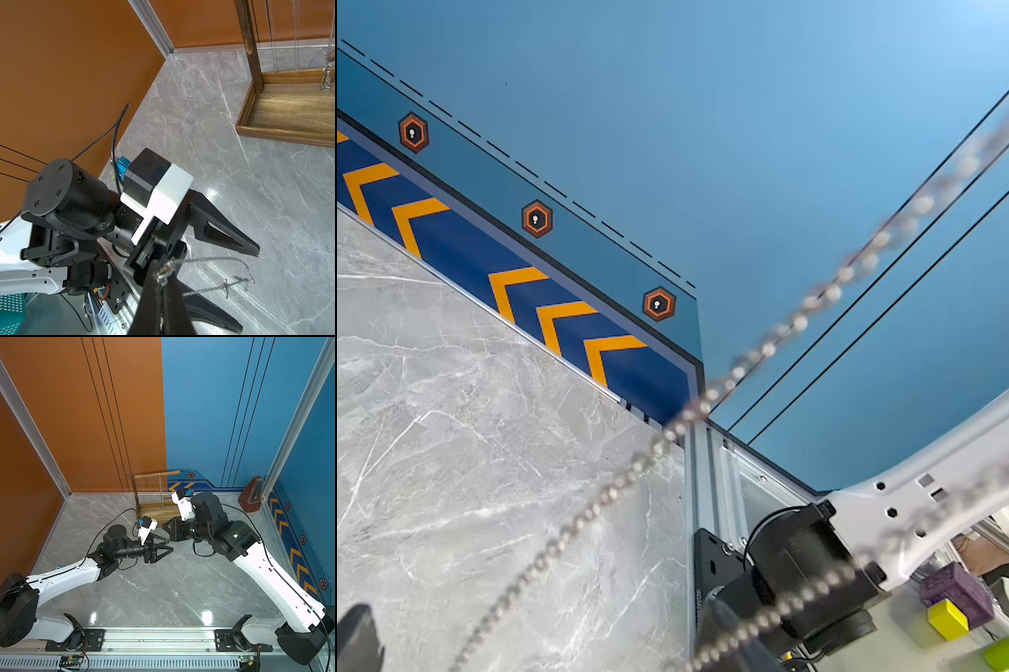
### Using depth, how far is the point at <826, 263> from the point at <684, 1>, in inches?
12.5

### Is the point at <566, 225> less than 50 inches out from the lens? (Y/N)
Y

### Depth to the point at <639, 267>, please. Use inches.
25.6

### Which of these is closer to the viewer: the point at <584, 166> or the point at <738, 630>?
point at <738, 630>

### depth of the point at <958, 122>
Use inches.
23.7

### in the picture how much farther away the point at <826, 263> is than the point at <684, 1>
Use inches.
4.2

